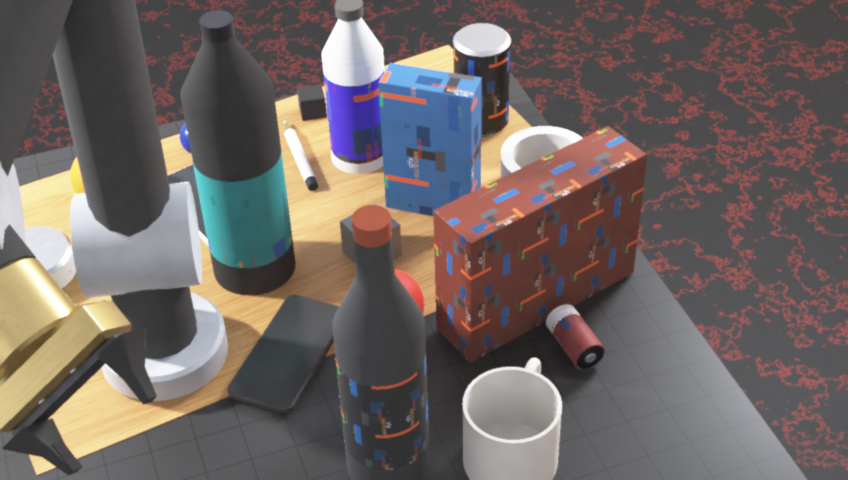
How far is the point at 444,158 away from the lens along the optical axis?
137.0cm

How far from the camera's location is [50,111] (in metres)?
2.937

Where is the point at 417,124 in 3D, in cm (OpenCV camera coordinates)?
(-0.7, -12.1, 135.1)

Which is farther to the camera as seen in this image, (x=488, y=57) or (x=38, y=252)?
(x=488, y=57)

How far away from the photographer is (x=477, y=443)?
1118 millimetres

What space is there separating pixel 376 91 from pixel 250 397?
15.25 inches

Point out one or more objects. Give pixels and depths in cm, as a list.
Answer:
- mug (511,417): 120.3 cm
- block (312,102): 155.2 cm

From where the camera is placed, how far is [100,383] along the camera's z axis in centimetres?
126.2

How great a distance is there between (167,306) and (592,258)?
42.2 cm

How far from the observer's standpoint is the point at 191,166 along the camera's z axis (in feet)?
4.908

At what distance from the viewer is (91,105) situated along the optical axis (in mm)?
1059

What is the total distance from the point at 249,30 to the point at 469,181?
1901 mm

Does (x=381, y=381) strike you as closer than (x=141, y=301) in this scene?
Yes

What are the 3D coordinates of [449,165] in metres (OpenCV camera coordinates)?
(0.027, -0.080, 1.375)

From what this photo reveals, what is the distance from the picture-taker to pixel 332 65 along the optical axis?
1.399 m

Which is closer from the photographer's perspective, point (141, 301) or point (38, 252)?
point (141, 301)

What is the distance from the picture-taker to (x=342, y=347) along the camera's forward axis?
3.414 feet

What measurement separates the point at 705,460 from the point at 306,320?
1.367 ft
